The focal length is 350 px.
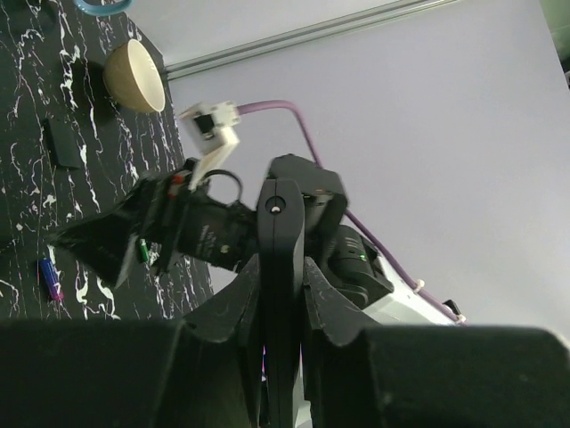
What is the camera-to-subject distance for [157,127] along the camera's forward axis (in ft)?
2.36

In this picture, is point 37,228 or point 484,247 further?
point 484,247

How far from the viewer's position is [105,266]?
293mm

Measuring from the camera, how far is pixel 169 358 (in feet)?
0.12

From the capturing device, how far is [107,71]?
528 millimetres

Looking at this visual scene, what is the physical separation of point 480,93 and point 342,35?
37.3cm

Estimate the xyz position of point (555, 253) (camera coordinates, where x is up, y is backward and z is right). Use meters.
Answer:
(-0.086, -0.814, 0.638)

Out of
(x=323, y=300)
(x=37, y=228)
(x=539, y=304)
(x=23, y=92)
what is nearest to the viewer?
(x=323, y=300)

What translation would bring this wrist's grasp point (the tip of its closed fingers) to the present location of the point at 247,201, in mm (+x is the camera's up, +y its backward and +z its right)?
(61, -742, -98)

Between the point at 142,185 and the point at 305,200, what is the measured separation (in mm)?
129

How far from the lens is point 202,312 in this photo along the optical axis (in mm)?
86

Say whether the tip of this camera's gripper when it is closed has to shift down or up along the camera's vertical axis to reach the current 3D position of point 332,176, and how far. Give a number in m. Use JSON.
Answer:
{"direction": "up", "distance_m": 0.052}

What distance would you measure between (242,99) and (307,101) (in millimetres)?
170

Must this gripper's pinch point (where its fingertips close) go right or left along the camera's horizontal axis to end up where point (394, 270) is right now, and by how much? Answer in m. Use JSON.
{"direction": "right", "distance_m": 0.119}

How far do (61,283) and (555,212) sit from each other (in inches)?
39.02

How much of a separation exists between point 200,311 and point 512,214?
3.056 ft

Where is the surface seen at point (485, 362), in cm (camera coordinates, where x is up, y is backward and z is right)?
(-1.3, -3.2, 1.8)

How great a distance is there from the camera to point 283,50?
2.957 ft

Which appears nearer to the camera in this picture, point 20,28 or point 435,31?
point 20,28

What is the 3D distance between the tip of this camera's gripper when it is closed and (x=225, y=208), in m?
0.18

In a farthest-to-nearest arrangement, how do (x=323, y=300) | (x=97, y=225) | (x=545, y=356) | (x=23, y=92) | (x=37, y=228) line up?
(x=23, y=92) → (x=37, y=228) → (x=97, y=225) → (x=323, y=300) → (x=545, y=356)

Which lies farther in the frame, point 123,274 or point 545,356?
point 123,274

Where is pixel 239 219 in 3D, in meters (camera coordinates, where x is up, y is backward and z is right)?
(-0.002, -0.311, -0.042)

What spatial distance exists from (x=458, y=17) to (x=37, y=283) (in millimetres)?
1022

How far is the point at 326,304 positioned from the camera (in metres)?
0.09

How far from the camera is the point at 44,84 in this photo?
0.41 m

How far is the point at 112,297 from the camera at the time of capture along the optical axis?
0.44m
